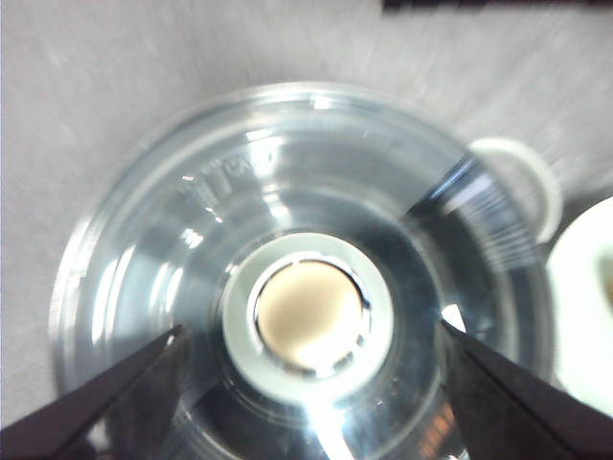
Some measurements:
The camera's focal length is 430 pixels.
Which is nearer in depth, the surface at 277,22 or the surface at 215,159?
The surface at 215,159 is closer.

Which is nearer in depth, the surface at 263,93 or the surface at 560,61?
The surface at 263,93 is closer.

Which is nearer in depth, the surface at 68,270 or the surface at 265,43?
The surface at 68,270 is closer.

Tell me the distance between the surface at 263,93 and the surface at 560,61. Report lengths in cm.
I get 32.2 centimeters.

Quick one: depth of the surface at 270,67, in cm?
The surface at 270,67 sits about 39.7 centimeters away.

